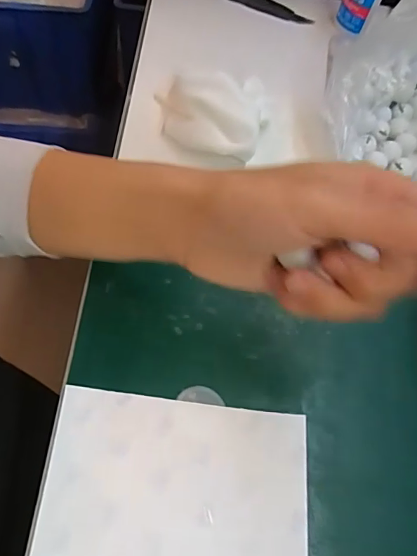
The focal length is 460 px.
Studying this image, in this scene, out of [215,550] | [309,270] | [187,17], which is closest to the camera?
[309,270]

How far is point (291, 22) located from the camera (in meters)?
0.442

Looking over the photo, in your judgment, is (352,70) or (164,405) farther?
(352,70)

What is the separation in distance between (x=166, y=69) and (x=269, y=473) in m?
0.441

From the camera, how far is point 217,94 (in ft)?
1.070

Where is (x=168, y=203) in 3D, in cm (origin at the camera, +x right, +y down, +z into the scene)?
(-2.0, -3.5, 21.5)

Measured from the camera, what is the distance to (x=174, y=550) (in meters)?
0.230

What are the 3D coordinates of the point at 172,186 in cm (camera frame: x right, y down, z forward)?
(-1.7, -4.2, 20.8)

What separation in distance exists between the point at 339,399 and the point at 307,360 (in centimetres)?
2.8

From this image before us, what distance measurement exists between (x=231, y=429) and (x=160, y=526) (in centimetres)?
6.2

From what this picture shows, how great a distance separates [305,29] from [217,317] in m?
0.310

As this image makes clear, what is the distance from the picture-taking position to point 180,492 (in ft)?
0.796

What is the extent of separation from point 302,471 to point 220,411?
0.175ft

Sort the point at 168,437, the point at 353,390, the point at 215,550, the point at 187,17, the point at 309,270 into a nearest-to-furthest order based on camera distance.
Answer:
the point at 309,270 < the point at 215,550 < the point at 168,437 < the point at 353,390 < the point at 187,17

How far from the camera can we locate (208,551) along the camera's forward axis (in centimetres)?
23.0

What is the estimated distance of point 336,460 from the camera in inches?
10.42

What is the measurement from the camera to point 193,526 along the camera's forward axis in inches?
9.27

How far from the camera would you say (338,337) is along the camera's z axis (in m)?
0.299

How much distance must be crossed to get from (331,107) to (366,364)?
0.182 metres

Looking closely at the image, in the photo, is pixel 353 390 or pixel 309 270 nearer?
pixel 309 270

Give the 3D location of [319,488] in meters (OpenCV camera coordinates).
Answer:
(0.058, 0.113, 0.256)

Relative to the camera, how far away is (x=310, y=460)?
26.2cm

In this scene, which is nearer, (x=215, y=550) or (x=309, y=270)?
(x=309, y=270)
